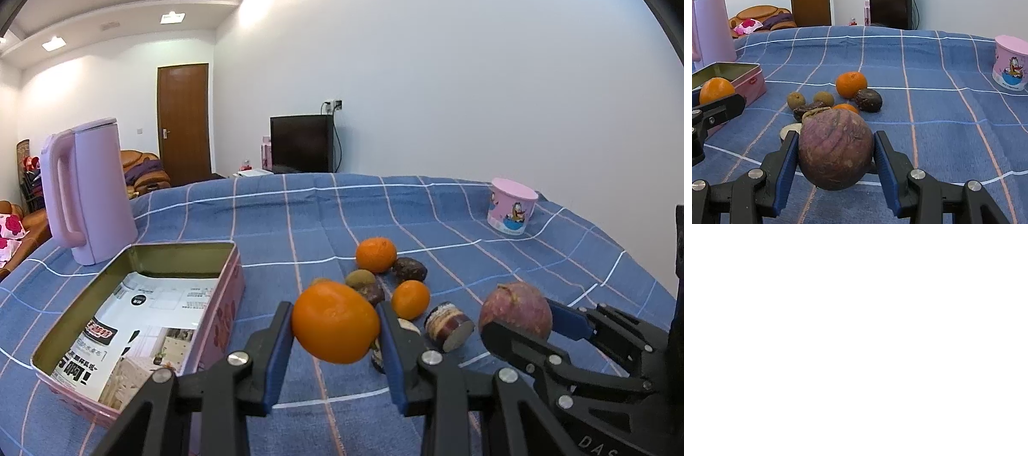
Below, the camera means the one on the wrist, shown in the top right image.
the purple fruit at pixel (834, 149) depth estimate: 9.3 cm
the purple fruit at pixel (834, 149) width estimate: 4.0 cm
